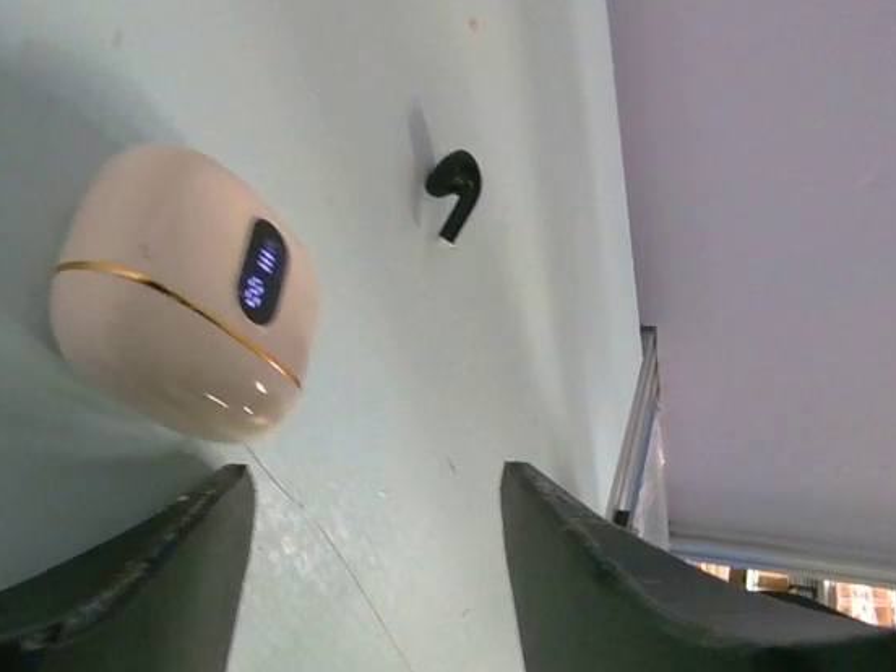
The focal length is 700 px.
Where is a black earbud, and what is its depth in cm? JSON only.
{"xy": [455, 177], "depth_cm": 22.2}
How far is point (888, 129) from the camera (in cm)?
49.1
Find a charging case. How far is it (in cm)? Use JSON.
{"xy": [182, 283], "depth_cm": 10.6}
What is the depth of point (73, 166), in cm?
11.4
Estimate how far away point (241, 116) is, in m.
0.150
